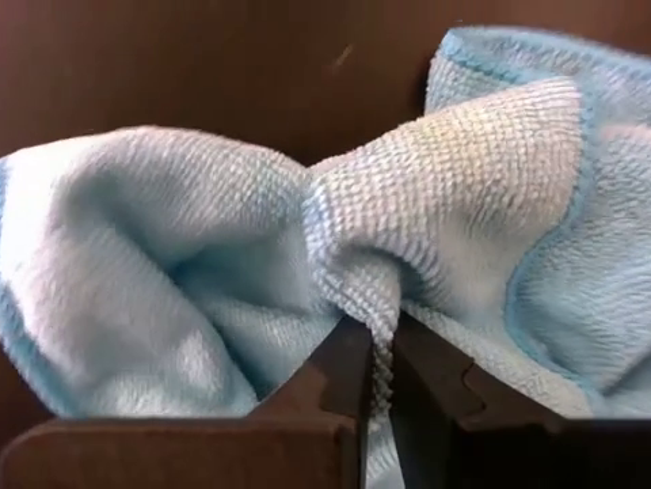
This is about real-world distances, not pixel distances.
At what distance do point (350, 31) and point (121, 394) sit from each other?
0.112 metres

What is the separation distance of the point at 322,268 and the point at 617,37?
0.100m

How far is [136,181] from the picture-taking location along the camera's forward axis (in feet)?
0.333

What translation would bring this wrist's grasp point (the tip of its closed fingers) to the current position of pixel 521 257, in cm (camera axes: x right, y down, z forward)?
(3.7, -1.7, 0.0)

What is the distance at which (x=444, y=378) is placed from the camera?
0.225 feet

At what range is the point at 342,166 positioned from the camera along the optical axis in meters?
0.097

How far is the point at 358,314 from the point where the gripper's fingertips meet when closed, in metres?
0.018

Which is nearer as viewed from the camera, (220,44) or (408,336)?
(408,336)

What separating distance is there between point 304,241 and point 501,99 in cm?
5.7

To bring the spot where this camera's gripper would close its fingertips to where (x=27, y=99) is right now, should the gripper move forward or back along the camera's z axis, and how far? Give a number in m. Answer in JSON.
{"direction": "forward", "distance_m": 0.020}

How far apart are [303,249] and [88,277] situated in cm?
5.1

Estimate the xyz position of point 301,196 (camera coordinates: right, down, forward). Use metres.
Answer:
(-0.005, -0.011, 0.101)

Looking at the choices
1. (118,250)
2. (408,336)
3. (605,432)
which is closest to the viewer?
(605,432)

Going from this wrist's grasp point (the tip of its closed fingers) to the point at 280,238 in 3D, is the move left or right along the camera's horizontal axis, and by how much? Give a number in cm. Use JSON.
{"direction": "left", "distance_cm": 2.4}

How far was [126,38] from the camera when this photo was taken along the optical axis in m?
0.122

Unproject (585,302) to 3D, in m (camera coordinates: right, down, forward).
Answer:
(0.066, 0.015, 0.109)

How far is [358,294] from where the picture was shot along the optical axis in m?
0.093

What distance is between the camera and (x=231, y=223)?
103 millimetres

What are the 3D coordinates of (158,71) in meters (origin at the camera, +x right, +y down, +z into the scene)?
(-0.047, -0.048, 0.124)

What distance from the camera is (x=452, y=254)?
0.326 feet

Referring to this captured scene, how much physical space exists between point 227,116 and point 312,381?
0.086 metres

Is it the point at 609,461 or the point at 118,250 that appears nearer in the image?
the point at 609,461

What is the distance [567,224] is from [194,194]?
0.090m

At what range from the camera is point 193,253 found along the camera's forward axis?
111 millimetres

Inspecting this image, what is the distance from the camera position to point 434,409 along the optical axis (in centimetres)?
6.3

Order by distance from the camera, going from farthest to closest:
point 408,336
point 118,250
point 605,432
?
1. point 118,250
2. point 408,336
3. point 605,432

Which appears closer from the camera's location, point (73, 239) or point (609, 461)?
point (609, 461)
